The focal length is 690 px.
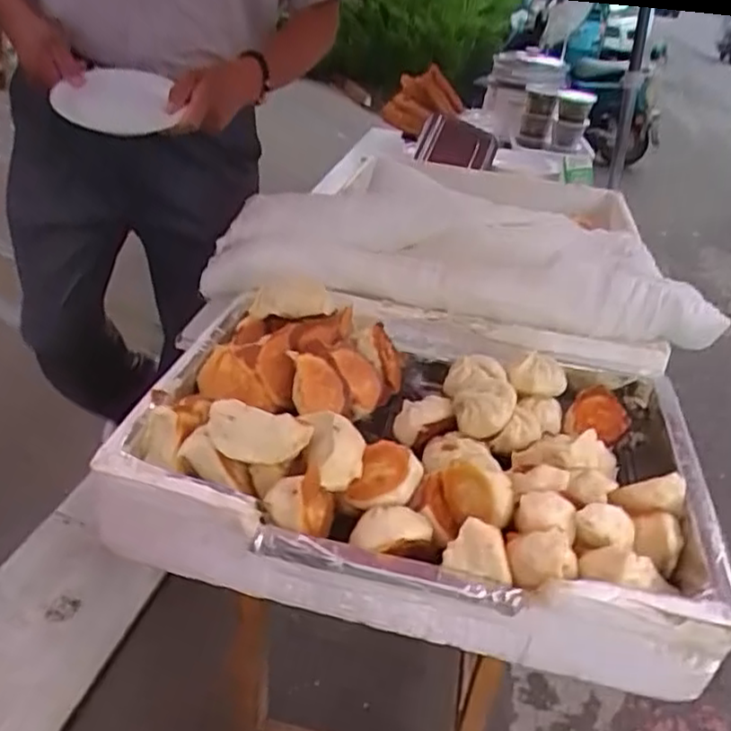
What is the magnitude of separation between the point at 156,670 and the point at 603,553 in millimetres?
1088

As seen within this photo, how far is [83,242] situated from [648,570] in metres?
0.986

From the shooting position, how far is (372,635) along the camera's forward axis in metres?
1.316

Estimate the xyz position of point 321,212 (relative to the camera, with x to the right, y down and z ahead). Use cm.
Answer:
(-7.2, -24.8, 111.3)

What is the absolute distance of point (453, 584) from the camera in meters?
0.612

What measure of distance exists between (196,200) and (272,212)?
0.420 feet

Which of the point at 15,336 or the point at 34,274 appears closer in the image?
the point at 34,274

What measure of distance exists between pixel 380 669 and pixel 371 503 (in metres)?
0.777

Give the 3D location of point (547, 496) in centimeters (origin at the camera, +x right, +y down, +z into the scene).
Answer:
(17.6, 12.6, 66.5)

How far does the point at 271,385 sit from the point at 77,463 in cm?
114.6

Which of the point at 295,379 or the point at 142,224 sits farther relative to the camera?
the point at 142,224

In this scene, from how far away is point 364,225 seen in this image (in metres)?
1.098

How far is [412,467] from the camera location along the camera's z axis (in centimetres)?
69.5

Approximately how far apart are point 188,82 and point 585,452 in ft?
2.390

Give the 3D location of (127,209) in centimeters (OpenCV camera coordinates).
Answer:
(-38.9, -25.4, 112.4)

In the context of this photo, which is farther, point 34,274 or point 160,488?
point 34,274

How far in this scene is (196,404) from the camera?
0.717m

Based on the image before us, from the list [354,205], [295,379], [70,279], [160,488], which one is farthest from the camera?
[70,279]

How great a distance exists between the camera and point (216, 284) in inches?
40.15

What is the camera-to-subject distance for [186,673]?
1.377m

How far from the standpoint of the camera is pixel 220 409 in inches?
27.03

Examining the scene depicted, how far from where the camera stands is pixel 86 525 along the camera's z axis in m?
1.566

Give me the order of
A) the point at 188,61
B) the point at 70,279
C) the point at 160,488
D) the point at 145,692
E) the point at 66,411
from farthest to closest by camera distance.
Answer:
1. the point at 66,411
2. the point at 145,692
3. the point at 70,279
4. the point at 188,61
5. the point at 160,488
